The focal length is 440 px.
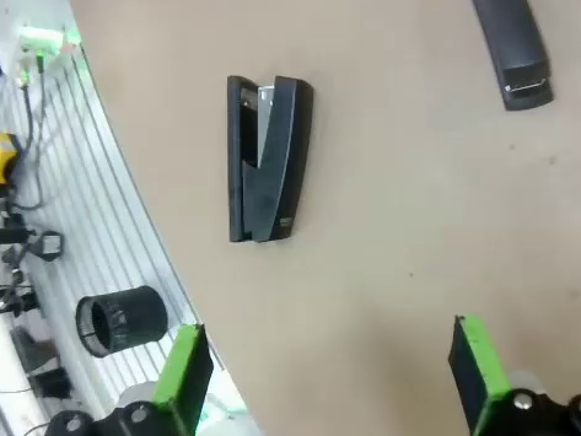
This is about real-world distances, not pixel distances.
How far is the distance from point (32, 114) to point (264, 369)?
68.8cm

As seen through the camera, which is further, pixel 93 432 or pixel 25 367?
pixel 25 367

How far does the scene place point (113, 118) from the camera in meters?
0.417

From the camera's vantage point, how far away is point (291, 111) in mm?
287

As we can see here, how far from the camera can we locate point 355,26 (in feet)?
0.947

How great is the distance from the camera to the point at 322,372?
31.0 cm

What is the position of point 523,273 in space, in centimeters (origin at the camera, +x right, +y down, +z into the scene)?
(14.1, 3.4, 24.1)

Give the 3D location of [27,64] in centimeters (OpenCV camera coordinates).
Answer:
(-47.2, -27.1, 66.2)

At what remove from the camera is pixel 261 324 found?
1.095ft

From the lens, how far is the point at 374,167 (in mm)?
287

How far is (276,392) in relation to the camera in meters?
0.329

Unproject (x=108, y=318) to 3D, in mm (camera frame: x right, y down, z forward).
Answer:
(-233, 128, 523)

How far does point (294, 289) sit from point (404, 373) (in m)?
0.100

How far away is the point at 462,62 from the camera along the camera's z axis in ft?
0.835

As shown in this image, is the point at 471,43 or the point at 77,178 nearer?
the point at 471,43

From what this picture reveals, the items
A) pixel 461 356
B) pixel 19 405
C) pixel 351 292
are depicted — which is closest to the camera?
pixel 461 356

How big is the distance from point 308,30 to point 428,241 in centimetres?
17.5

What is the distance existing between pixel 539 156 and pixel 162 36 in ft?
1.101

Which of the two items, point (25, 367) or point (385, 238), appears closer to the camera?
point (385, 238)

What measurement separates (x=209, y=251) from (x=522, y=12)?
0.933ft

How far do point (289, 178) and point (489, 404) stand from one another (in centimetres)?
22.2

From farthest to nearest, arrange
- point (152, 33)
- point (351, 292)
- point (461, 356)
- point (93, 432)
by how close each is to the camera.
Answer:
point (152, 33) > point (351, 292) > point (461, 356) > point (93, 432)

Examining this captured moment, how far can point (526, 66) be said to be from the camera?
0.201 meters
